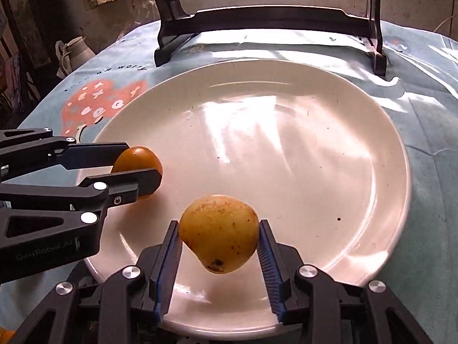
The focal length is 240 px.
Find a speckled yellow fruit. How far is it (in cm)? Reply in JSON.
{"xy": [218, 243], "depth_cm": 9.7}
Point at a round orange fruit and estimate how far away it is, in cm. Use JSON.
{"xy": [137, 159], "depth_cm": 15.9}
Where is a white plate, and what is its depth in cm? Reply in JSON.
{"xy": [282, 147], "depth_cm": 18.8}
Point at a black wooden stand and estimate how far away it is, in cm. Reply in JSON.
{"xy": [263, 16], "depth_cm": 31.5}
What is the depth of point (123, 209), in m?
0.17
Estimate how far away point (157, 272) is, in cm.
7.9
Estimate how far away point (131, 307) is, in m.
0.06
